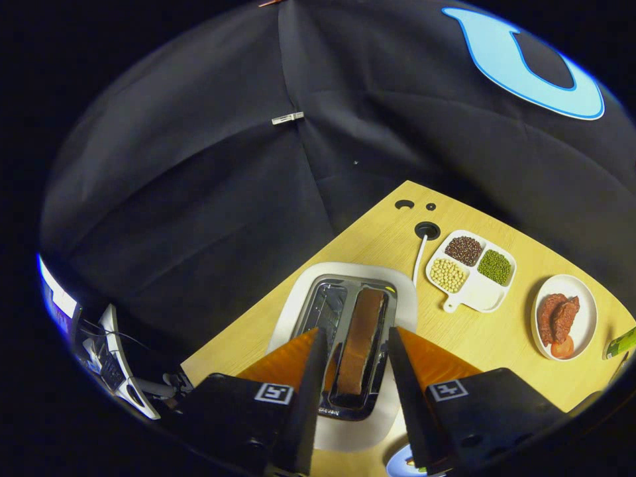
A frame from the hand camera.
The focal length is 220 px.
depth of the toaster at (300, 311)
No need to be exact. Answer: 19 cm
Can you tell how far the wooden table at (491, 338) is from the camera? No need to be exact. Answer: 23 cm
farther from camera: pixel (510, 362) than pixel (223, 299)? (Y/N) Answer: N
How far back from the lens is pixel (308, 289)? No need to be exact. Answer: 21 cm
Give the 3D distance separating the wooden table at (491, 338) and the toaster at (300, 311). No need to be exact. Answer: 31 cm
Say the depth of pixel (489, 114). No need to be exact. Answer: 26 cm
